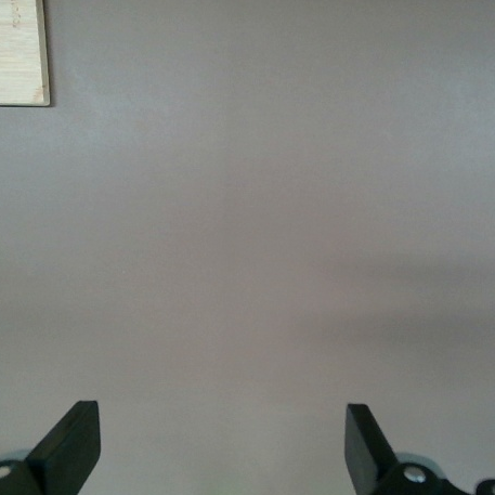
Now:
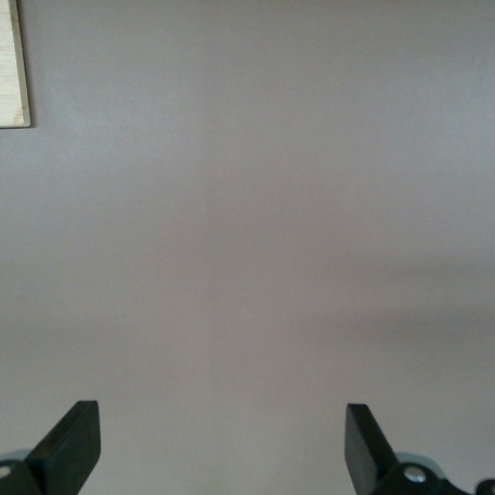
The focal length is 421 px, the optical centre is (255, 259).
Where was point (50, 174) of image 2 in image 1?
[68, 155]
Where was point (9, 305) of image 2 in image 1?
[20, 287]
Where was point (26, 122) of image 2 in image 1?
[46, 101]
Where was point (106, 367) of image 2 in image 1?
[116, 353]
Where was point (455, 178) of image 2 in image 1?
[477, 177]
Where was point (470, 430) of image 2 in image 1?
[477, 430]
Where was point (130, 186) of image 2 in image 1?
[149, 171]
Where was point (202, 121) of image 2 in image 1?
[224, 108]
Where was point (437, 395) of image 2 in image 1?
[445, 394]
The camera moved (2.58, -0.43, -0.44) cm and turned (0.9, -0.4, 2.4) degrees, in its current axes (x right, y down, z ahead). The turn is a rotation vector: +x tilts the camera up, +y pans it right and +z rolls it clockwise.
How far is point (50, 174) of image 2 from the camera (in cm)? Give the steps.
Same point in image 1: (68, 155)
Lens distortion: small
Without the rotation = (68, 155) rotated by (-0.9, 0.4, -2.4) degrees = (68, 170)
Disparity in x = 68 - 50 = 18 px
Pixels from centre = 68 - 255 = -187 px
Depth = (focal length * move right - pixels from centre * move ahead) / disparity = (421 * 2.58 - (-187) * (-0.44)) / 18 = (1086.18 - 82.28) / 18 = 1003.9 / 18 = 55.8 cm
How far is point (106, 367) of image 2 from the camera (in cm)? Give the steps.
Same point in image 1: (116, 353)
Lens distortion: small
Without the rotation = (116, 353) rotated by (-0.9, 0.4, -2.4) degrees = (123, 365)
Disparity in x = 123 - 106 = 17 px
Pixels from centre = 123 - 255 = -132 px
Depth = (focal length * move right - pixels from centre * move ahead) / disparity = (421 * 2.58 - (-132) * (-0.44)) / 17 = (1086.18 - 58.08) / 17 = 1028.1 / 17 = 60.5 cm
